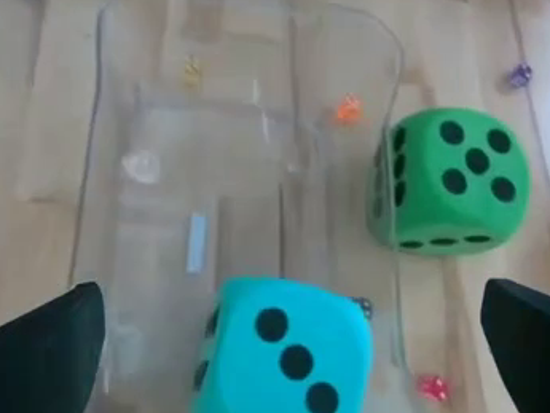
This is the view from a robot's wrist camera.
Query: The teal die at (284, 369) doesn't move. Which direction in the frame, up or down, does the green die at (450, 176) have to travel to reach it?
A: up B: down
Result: B
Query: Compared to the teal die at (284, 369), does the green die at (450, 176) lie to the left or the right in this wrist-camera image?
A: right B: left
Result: A
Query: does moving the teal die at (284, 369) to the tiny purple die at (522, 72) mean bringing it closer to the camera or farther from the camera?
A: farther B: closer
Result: A
